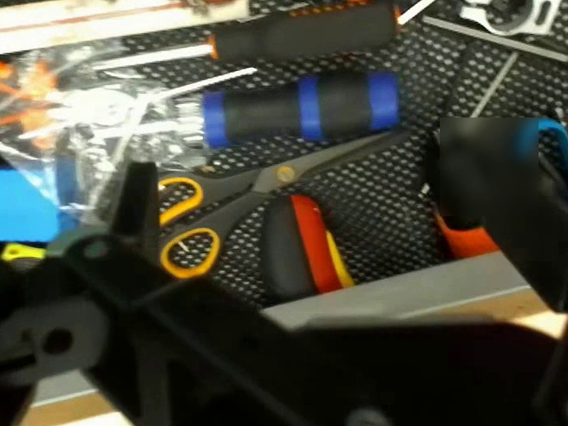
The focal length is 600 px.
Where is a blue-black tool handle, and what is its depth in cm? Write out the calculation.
Location: (279, 108)
Endpoints: (200, 116), (401, 101)
Size in pixels = √((401 - 200)² + (116 - 101)²) = 202 px
Physical size ≈ 12.4 cm
Depth = focal length × physical size / size in pixels = 600 × 12.4 / 202 = 36.8 cm
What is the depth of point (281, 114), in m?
0.370
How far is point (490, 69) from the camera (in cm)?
37.4
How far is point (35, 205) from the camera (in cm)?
39.7
